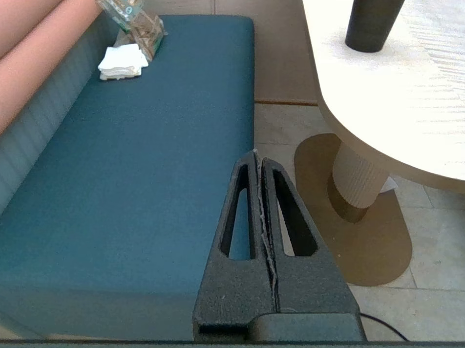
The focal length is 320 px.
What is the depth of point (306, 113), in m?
1.689
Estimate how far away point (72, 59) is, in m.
0.906
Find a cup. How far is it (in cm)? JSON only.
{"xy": [370, 29], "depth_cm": 48.1}
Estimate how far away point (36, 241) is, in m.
0.614
